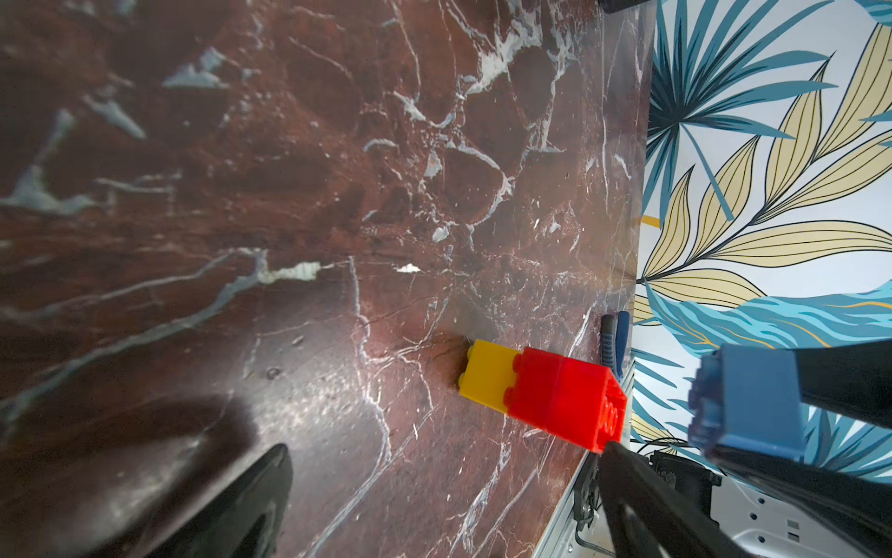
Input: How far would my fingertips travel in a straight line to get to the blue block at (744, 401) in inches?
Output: 4.1 inches.
